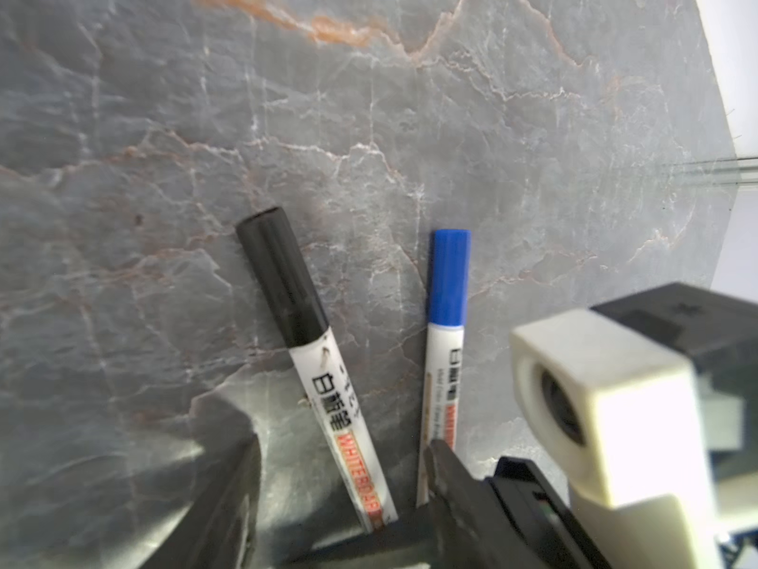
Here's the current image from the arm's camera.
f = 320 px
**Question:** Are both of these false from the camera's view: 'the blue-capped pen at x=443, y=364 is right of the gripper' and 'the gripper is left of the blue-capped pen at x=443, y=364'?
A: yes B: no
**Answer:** B: no

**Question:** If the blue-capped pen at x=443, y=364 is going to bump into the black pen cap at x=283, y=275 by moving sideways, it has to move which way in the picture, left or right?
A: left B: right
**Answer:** A: left

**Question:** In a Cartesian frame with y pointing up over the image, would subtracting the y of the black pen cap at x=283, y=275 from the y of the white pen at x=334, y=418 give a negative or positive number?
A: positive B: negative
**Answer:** B: negative

